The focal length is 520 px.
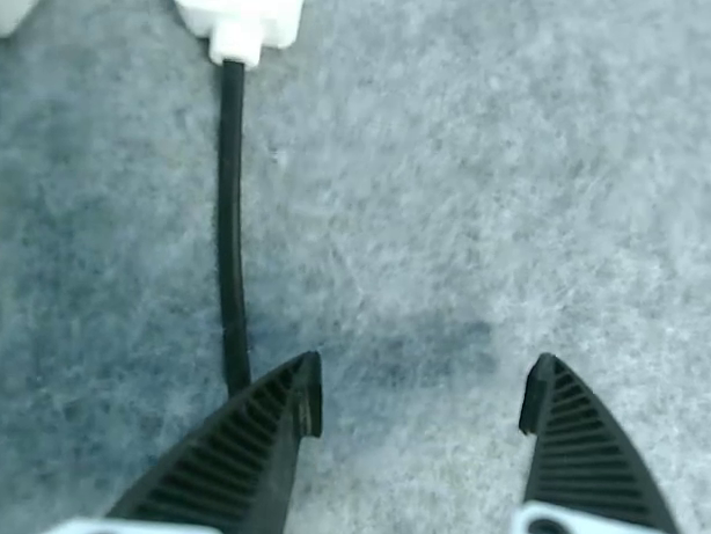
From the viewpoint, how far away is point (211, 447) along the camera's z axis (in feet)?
0.283

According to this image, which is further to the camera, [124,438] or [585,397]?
[124,438]

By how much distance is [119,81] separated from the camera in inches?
5.09

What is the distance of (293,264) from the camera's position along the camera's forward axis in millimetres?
130

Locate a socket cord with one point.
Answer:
(231, 218)

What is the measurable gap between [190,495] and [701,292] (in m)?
0.134

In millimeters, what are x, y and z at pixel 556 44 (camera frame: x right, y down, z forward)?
(54, -60, 139)

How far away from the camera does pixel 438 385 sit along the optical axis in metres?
0.131

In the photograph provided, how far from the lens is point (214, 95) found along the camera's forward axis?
13.1 cm

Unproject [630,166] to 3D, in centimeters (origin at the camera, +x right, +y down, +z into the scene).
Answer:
(7.3, -2.7, 13.8)

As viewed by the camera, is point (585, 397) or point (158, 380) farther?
point (158, 380)

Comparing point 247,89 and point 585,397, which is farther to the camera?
point 247,89

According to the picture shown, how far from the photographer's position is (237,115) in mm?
128

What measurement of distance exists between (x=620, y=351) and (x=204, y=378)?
0.105m

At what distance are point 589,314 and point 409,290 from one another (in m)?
0.048

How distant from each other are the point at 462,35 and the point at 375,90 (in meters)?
0.028

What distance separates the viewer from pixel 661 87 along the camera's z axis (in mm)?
141

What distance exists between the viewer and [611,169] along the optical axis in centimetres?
13.8
